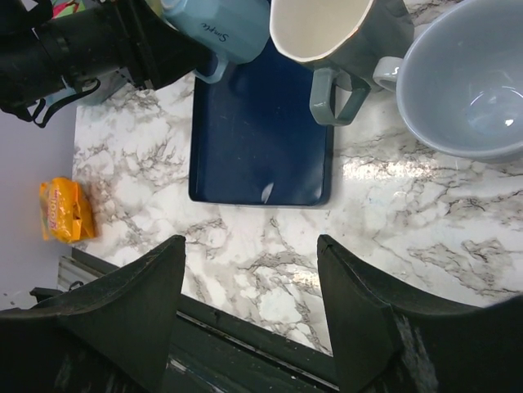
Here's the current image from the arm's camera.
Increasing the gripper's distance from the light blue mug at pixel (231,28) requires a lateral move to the right.
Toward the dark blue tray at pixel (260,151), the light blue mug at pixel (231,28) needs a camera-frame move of 3.2 centimetres right, 13.5 centimetres down and 2.2 centimetres forward.
